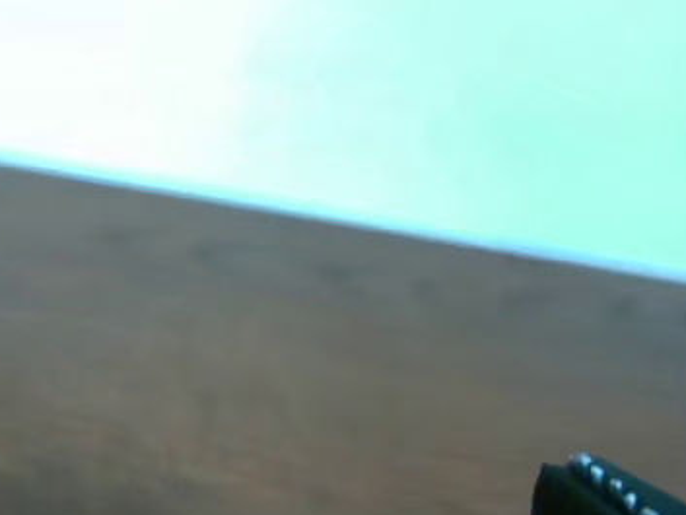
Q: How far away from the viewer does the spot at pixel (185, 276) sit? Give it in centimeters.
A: 50 cm.
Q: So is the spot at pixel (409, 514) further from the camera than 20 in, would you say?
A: No.
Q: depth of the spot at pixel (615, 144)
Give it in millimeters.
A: 679 mm.
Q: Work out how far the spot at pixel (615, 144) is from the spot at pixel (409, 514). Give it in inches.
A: 18 in.
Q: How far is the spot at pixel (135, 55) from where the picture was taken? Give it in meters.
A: 0.53 m.
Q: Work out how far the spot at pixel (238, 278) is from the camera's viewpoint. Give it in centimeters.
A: 52 cm.
